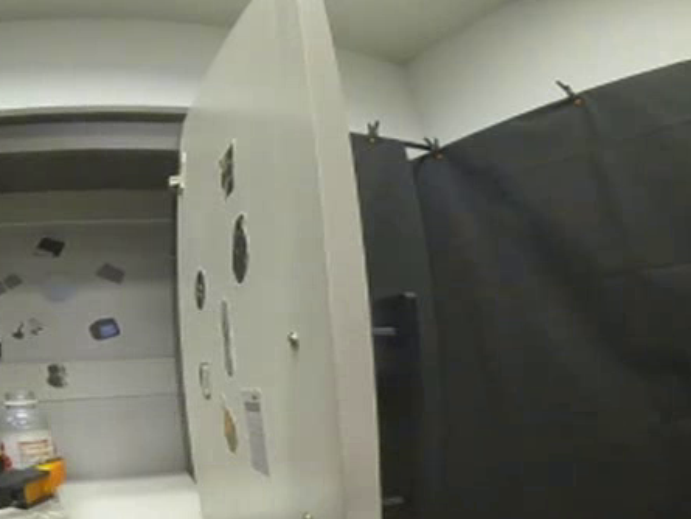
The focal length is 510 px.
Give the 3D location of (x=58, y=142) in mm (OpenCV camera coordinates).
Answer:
(-167, -90, 256)

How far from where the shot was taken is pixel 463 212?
1.25 meters

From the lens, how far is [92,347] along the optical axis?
319mm

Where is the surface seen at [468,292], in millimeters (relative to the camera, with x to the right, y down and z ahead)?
(294, 83, 1159)

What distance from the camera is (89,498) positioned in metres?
0.24

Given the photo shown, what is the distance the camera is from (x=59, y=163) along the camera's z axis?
0.916 feet

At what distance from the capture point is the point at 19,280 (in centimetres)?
30.9

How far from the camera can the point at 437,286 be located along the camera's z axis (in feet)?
4.05

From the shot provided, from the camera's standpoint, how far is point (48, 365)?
29.9 centimetres

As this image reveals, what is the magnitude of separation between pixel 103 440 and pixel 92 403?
32 millimetres

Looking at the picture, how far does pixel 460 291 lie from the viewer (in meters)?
1.18

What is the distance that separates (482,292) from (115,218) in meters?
0.92

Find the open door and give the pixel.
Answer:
[284, 381]

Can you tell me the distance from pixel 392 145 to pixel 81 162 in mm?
1196

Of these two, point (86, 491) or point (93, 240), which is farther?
point (93, 240)
